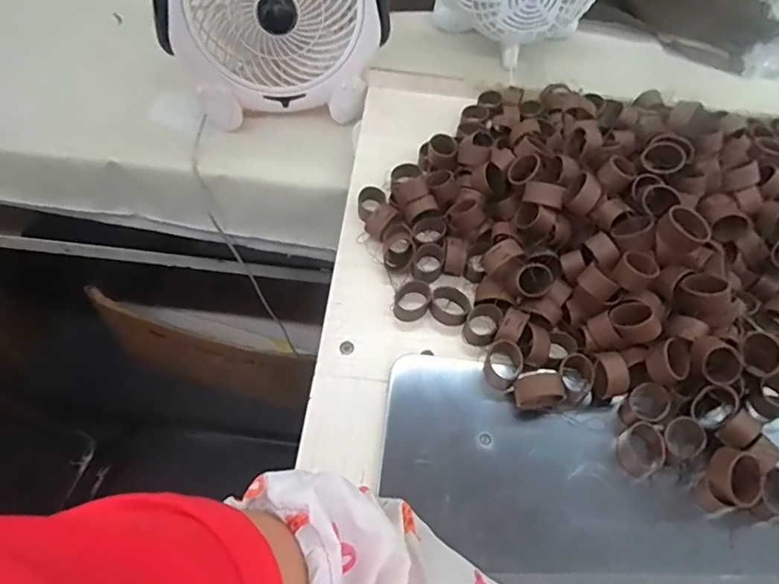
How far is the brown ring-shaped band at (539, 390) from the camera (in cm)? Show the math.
Endpoints: (513, 390), (565, 390)
Real size: about 4.1 cm
Size in the image = 565 - 513 = 52 px
Focal length: about 530 px
Depth = focal length * real size / size in the image = 530 * 4.1 / 52 = 41.8 cm
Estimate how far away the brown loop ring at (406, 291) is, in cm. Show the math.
Endpoints: (412, 280), (412, 321)
Real size: about 3.7 cm
Size in the image = 321 - 280 = 41 px
Depth = focal length * real size / size in the image = 530 * 3.7 / 41 = 47.8 cm
